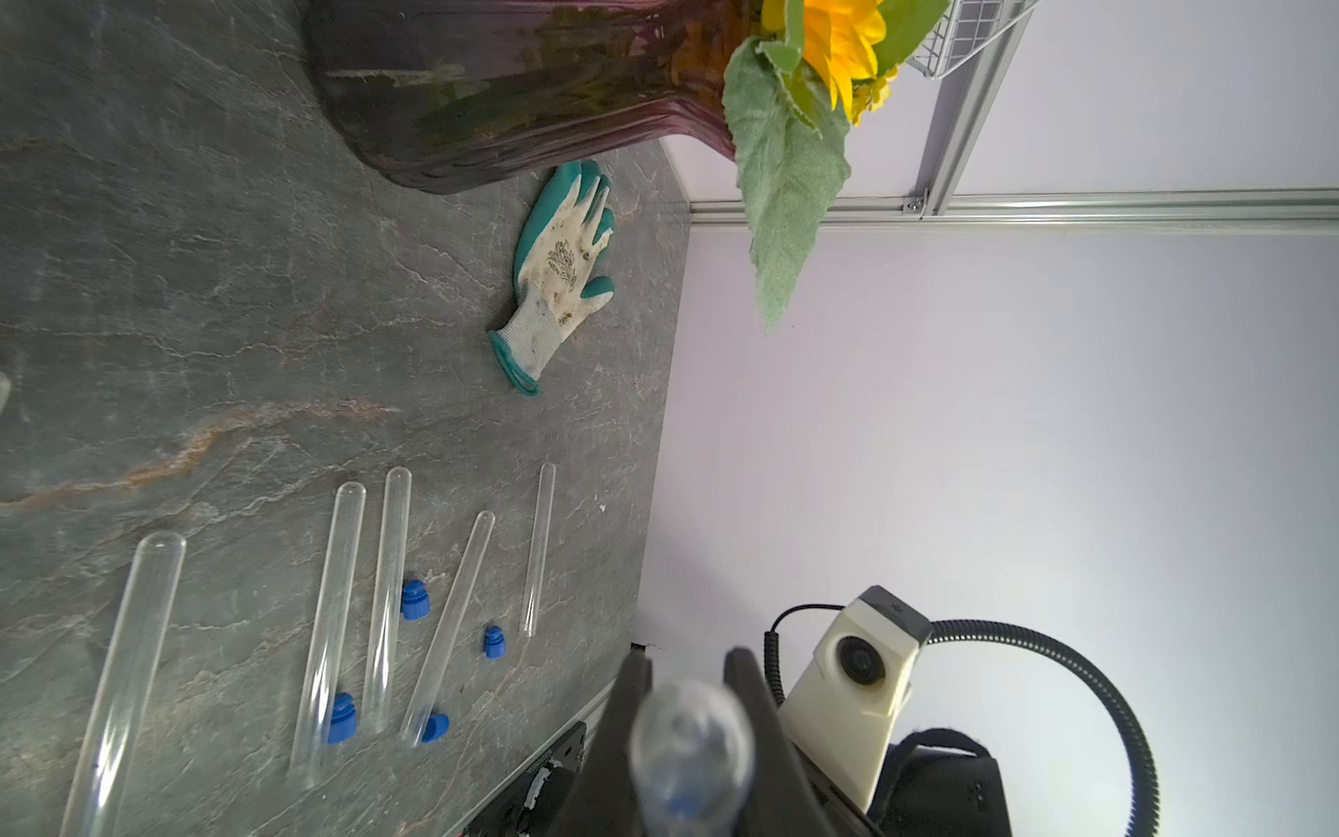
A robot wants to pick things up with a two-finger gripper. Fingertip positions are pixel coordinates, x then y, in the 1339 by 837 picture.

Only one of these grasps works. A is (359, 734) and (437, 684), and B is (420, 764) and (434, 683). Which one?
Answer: B

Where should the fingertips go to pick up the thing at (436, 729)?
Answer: [[424, 751], [431, 694]]

